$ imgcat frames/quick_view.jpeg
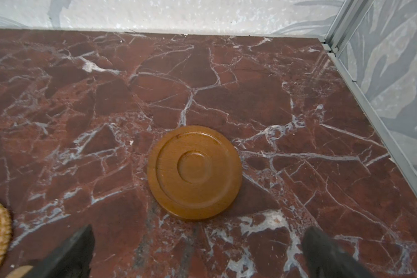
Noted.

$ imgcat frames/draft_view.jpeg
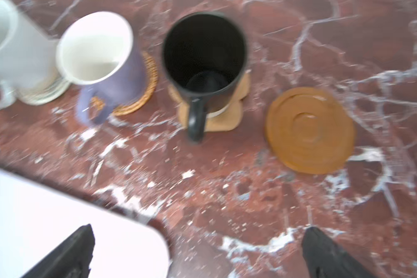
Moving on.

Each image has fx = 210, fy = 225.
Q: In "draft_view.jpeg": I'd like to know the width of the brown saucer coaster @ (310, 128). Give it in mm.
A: The real width of the brown saucer coaster @ (310, 128) is roughly 112 mm.
